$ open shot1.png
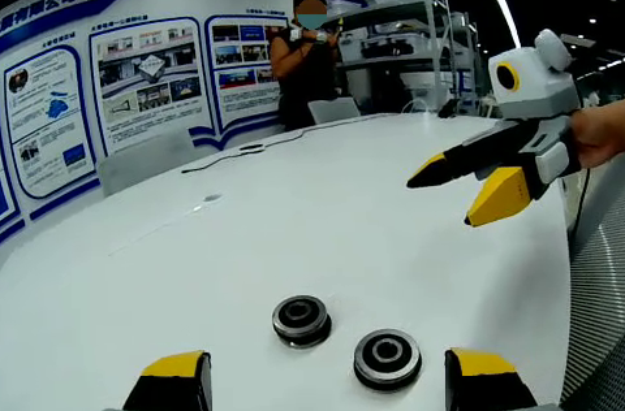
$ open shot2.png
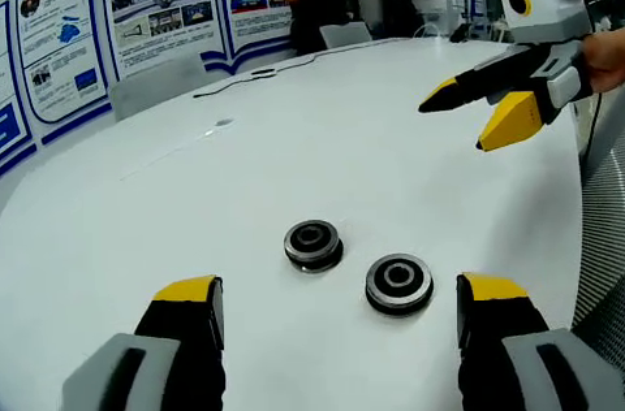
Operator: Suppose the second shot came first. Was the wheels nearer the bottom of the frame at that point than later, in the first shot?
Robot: No.
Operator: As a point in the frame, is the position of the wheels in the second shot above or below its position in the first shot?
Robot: Above.
